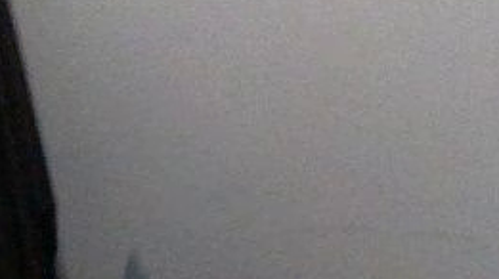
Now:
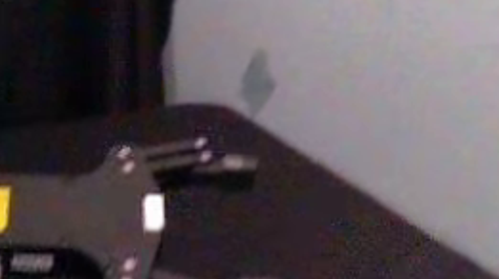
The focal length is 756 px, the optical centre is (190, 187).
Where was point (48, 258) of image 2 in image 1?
out of view
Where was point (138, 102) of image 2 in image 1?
out of view
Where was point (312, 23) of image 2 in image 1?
[167, 225]
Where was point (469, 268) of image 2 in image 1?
out of view
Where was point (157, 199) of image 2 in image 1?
out of view
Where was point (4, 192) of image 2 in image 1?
out of view
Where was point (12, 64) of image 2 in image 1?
out of view
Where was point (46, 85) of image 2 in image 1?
out of view
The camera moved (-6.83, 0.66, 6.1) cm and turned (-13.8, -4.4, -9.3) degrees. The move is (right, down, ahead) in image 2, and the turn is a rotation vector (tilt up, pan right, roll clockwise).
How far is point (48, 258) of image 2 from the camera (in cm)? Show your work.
In image 1: out of view, so can't triangulate
Depth ~ 33.8 cm
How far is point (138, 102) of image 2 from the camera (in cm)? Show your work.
In image 1: out of view, so can't triangulate
Depth ~ 98.2 cm
